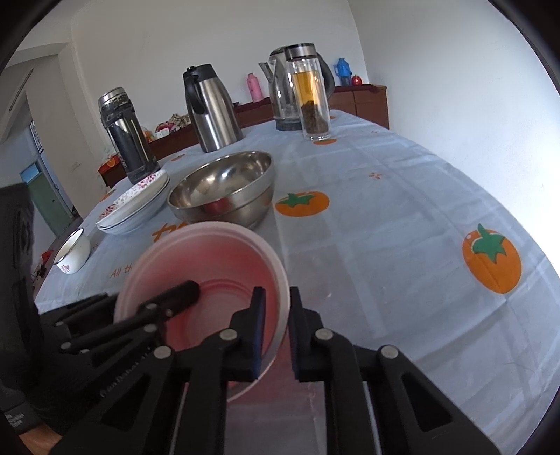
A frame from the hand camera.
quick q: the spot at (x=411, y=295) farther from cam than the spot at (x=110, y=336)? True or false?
True.
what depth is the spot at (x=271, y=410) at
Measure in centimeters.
9.8
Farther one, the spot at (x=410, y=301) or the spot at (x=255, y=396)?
spot at (x=410, y=301)
